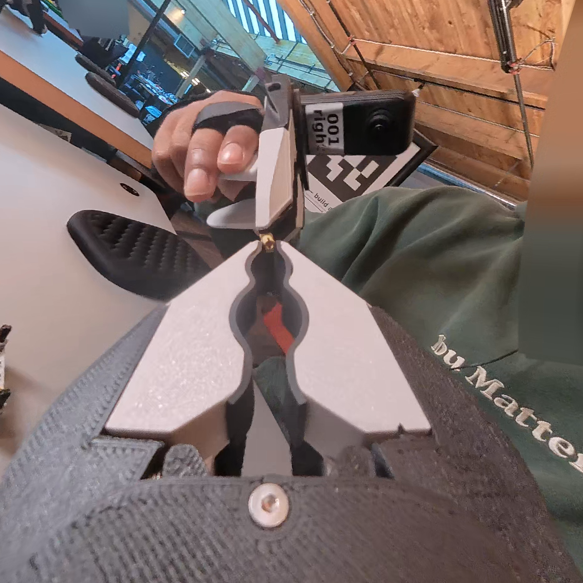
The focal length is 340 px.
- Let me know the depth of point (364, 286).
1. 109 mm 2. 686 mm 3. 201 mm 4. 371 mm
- 4
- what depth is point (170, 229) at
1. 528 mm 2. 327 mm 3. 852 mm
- 1
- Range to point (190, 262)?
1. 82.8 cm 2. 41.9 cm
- 2
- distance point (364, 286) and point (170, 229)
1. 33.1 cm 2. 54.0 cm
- 1
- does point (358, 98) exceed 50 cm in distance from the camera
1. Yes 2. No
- 2
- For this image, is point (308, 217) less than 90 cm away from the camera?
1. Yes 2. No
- 1
